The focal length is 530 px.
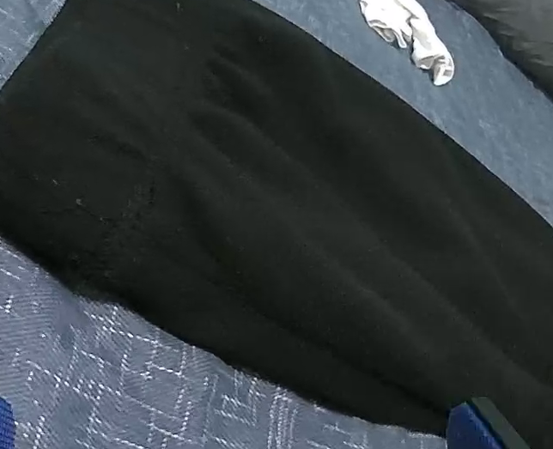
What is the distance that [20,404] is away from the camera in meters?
0.12

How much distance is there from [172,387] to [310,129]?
136 mm

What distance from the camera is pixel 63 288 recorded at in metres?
0.15

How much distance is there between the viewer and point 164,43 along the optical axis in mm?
198

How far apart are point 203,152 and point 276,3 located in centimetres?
23.2

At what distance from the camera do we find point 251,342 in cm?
16.9

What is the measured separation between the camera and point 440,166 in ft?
0.97

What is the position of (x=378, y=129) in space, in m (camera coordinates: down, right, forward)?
(-0.049, 0.053, 0.268)

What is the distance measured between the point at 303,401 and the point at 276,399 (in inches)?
0.51

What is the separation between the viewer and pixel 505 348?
0.26 m

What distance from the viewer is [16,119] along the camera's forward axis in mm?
129

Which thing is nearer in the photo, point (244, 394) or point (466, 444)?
point (466, 444)

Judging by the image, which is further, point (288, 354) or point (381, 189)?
point (381, 189)

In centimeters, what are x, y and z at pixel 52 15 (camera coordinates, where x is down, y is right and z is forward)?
(-9.6, -10.0, 21.3)

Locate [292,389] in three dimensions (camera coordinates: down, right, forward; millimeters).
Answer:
(59, 6, 185)

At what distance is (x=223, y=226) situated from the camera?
159mm

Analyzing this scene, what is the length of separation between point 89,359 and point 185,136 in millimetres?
78

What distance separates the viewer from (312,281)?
0.17 m

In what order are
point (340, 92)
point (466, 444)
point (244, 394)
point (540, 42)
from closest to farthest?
point (466, 444) < point (244, 394) < point (340, 92) < point (540, 42)

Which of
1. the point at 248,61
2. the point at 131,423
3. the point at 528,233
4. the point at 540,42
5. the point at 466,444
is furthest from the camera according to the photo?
the point at 540,42

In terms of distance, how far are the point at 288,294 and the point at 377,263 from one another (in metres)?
0.06

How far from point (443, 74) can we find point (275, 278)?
414 millimetres

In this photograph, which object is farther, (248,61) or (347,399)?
(248,61)
